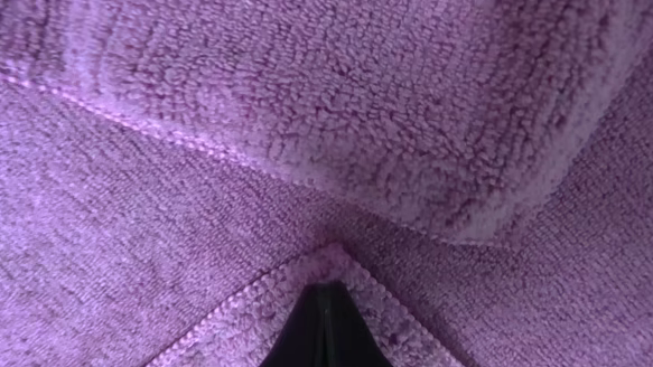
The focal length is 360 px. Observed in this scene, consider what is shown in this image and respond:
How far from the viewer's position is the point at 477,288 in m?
0.108

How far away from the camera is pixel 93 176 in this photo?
0.320 feet

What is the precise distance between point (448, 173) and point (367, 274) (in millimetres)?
37

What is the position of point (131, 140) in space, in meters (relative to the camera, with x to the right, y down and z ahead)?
(-0.053, -0.012, 0.096)

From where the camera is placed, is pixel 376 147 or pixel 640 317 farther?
pixel 640 317

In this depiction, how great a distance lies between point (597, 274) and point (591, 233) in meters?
0.013

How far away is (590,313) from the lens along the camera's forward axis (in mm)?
112

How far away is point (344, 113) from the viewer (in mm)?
91

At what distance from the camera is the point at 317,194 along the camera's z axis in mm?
101

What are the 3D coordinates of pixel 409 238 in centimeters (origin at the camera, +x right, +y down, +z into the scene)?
(2.4, 1.6, 10.5)

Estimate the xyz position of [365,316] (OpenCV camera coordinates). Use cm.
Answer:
(1.2, 3.9, 10.9)

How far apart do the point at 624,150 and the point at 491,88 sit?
46 mm

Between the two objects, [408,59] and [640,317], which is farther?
[640,317]

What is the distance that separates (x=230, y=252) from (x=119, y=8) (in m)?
0.070

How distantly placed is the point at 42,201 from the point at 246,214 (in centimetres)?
5.7

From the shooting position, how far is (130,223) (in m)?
0.101

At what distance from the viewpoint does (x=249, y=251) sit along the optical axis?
10.3 centimetres

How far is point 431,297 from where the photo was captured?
0.109 metres

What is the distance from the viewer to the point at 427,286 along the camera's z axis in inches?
4.25

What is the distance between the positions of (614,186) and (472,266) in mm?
46
